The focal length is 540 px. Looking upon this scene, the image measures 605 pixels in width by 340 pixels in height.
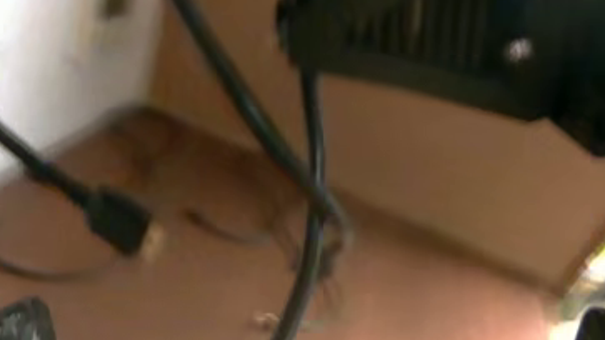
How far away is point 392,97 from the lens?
89.1 cm

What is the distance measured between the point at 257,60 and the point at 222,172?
201mm

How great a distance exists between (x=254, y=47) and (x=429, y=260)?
18.20 inches

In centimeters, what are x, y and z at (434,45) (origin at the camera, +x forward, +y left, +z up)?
(14.3, -3.6, 3.4)

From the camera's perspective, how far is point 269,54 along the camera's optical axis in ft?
3.013

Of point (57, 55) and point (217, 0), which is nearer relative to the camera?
point (57, 55)

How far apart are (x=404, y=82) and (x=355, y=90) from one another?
76.6 centimetres

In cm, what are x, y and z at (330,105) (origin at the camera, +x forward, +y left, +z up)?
(92.8, -5.0, 11.1)

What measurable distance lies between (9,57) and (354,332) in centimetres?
53.0

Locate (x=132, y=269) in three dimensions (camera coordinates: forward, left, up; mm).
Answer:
(660, 202, -117)

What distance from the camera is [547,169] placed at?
34.00 inches

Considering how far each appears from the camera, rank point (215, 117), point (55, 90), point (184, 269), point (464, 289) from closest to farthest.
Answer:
point (184, 269), point (55, 90), point (464, 289), point (215, 117)

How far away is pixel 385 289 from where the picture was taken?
0.783m

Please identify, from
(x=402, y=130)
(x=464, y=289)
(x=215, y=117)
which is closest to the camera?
(x=464, y=289)

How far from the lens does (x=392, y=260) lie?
33.54 inches

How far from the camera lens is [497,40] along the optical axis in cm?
14.1

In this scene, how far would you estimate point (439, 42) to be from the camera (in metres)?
0.143

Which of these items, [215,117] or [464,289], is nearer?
[464,289]

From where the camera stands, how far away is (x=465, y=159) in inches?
35.40

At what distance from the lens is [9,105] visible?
67.6 centimetres

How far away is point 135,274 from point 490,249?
611 mm

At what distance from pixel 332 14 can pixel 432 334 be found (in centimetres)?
66.9

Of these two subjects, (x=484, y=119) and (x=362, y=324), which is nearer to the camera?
(x=362, y=324)
